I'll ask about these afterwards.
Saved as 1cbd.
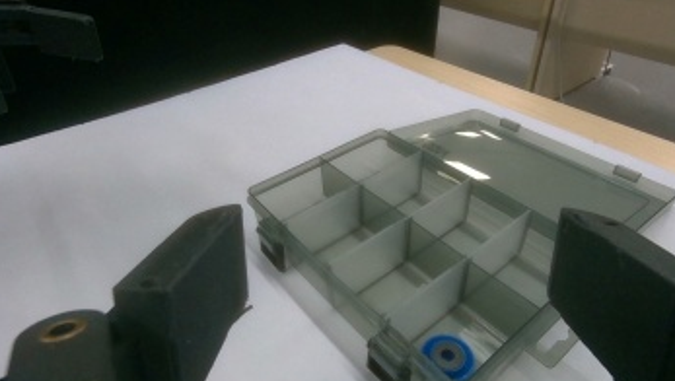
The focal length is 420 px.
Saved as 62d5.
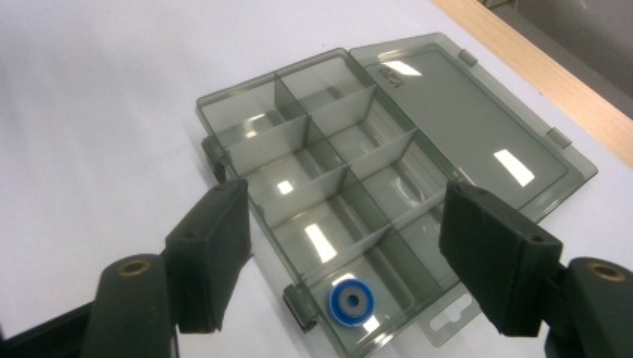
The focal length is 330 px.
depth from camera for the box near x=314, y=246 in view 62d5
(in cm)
22.7 centimeters
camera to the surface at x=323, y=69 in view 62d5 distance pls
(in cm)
27.7 centimeters
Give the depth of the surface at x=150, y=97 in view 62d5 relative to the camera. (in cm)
27.8 centimeters
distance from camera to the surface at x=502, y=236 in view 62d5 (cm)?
7.3 centimeters
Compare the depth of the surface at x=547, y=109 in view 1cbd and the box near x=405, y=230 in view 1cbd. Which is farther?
the surface at x=547, y=109 in view 1cbd
